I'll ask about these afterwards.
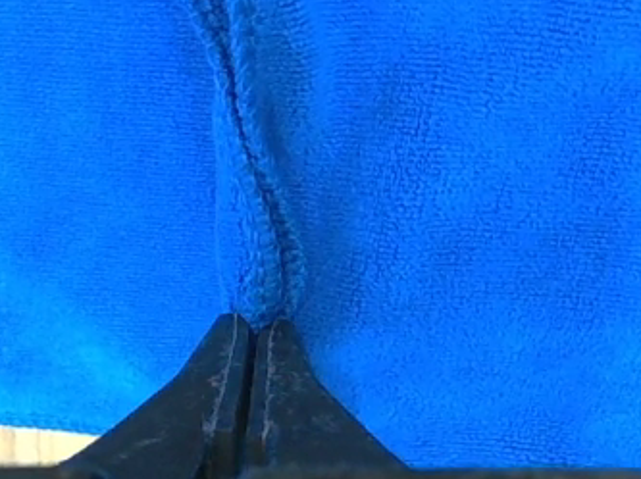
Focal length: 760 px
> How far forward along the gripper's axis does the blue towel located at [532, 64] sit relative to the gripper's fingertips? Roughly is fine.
approx. 3 centimetres
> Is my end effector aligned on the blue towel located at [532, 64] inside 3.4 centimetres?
no
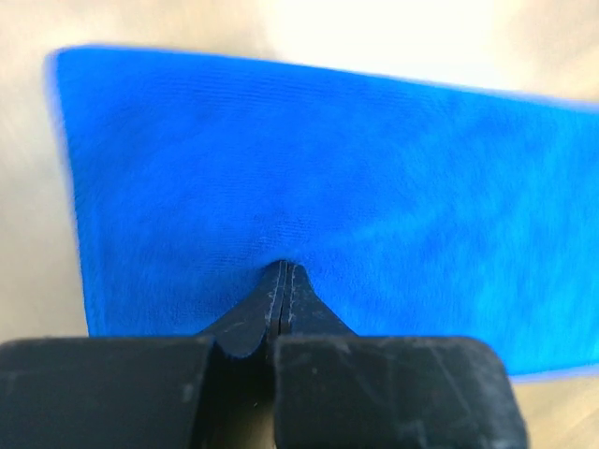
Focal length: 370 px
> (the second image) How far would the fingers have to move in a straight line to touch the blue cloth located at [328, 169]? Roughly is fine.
approx. 4 centimetres
